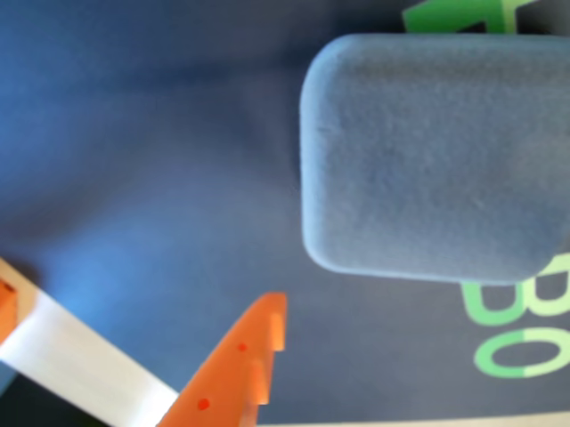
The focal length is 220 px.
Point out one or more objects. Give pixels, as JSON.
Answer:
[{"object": "usb", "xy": [427, 160]}]

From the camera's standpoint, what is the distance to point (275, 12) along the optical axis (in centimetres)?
7.4
